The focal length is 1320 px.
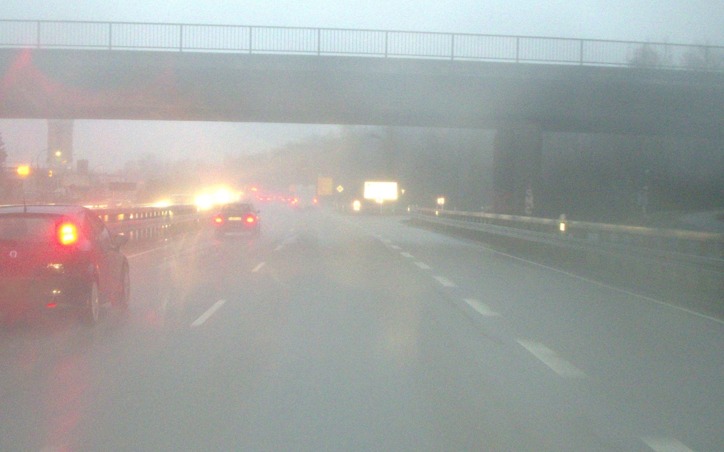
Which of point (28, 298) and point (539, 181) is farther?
point (539, 181)

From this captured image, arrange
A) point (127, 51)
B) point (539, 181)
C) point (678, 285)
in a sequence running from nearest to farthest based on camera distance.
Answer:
point (678, 285), point (127, 51), point (539, 181)

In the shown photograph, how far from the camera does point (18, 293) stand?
1360cm

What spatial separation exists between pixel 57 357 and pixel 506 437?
21.3ft

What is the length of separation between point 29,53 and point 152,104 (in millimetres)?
5038

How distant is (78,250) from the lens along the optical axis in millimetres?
13834

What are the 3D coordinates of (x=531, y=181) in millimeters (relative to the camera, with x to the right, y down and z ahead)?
(6521, -1697, 50992)

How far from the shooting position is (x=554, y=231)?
35.2 m

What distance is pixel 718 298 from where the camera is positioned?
21210 millimetres

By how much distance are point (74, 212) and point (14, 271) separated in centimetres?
86

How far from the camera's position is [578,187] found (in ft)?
116

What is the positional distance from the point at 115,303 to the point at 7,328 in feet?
3.76

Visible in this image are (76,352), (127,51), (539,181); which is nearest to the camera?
(76,352)

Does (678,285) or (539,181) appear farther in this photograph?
(539,181)

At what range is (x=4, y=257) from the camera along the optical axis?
44.5ft

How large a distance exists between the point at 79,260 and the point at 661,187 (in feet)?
208

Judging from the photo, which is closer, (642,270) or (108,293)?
(108,293)

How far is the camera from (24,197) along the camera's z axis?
541 inches

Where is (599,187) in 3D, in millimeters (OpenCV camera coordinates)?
(6296, -1004, 34976)

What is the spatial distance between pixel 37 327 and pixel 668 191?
63.7m

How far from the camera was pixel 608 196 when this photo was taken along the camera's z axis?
35.1m

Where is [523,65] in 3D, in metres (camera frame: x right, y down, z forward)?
(5.90, -5.82, 48.19)

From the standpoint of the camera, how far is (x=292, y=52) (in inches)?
1846
